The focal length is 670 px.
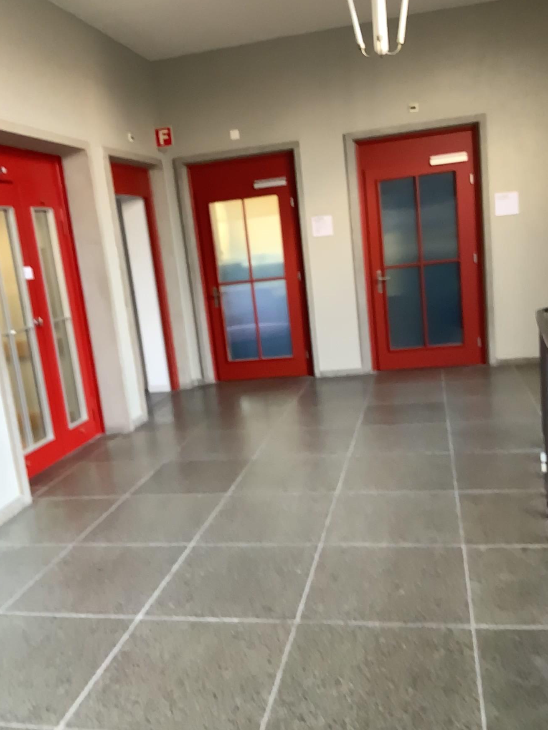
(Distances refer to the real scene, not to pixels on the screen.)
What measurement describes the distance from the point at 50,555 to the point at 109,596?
0.65m

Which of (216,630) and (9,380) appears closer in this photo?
(216,630)

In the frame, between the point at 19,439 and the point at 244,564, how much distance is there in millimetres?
1952

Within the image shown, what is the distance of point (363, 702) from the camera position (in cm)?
222

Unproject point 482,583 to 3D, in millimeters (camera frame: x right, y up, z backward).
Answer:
(893, -936, -2870)

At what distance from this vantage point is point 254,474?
14.6ft

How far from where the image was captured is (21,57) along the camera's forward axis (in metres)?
4.55

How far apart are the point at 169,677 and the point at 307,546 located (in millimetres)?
1094

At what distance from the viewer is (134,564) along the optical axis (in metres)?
3.36

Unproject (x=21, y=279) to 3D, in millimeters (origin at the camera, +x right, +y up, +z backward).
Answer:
(-1840, 622, -4926)

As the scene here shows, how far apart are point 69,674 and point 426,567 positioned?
157 cm

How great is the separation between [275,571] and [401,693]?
1010mm

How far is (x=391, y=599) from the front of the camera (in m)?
2.81

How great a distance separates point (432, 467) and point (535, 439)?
85 centimetres

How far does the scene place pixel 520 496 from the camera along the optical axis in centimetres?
371

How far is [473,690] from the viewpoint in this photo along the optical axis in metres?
2.23

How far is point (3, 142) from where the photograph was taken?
4610mm

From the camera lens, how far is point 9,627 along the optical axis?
2.91 m

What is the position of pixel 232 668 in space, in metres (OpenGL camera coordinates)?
(-0.15, -1.11, -2.47)
